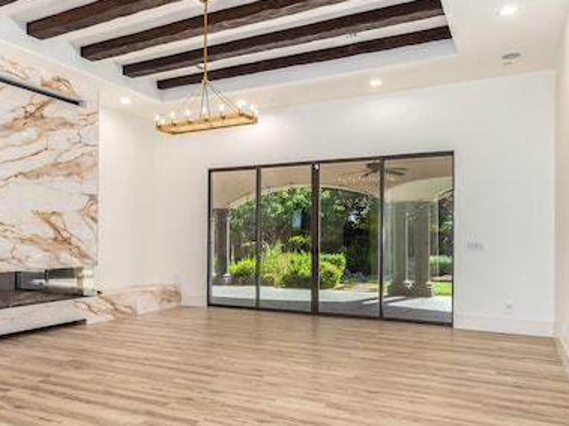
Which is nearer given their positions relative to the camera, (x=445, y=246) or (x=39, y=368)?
(x=39, y=368)

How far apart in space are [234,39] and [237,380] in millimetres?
4191

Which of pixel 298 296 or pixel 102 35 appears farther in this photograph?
pixel 298 296

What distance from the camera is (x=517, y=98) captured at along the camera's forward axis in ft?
23.3

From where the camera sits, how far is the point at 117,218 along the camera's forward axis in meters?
8.46

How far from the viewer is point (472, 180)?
7332mm

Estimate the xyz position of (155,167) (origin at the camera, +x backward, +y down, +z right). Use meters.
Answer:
(-9.44, -0.85, -2.43)

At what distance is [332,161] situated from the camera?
818 centimetres

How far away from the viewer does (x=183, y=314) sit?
26.5ft

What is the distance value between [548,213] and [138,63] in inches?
231

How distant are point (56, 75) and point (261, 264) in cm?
434

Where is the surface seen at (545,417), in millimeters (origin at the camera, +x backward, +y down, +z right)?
(-3650, 1409, 1776)

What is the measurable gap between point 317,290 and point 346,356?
9.45 feet

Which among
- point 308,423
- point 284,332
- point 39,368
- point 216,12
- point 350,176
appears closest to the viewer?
point 308,423

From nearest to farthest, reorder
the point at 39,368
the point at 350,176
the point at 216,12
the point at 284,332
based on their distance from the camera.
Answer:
the point at 39,368 < the point at 216,12 < the point at 284,332 < the point at 350,176

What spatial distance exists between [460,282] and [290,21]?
4156 mm

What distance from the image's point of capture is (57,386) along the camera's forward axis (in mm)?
4055

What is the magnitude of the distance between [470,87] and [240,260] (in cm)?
444

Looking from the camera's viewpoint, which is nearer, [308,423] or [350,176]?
[308,423]

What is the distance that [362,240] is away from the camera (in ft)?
26.1

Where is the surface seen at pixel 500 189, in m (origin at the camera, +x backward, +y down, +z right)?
(-7.16, -0.30, 2.86)

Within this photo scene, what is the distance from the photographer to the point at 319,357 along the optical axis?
5258 mm

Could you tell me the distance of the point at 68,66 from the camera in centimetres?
641
